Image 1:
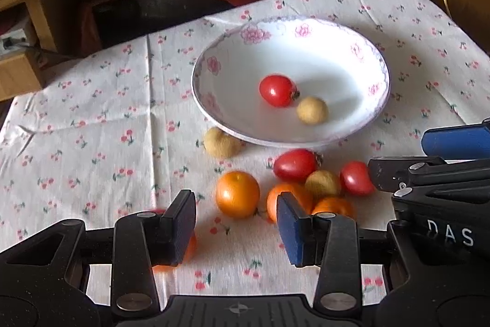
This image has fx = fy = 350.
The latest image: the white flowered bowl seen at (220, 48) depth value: 36 cm
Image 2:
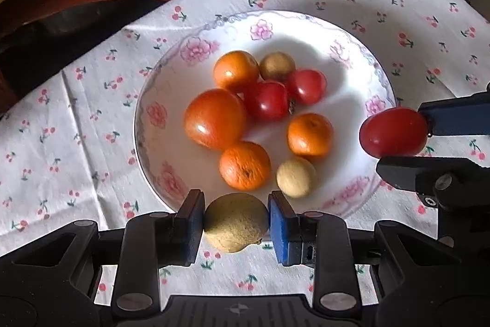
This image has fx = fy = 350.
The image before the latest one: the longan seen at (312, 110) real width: 3 cm
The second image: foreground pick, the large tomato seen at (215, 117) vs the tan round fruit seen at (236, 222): the tan round fruit
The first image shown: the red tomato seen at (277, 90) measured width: 3 cm
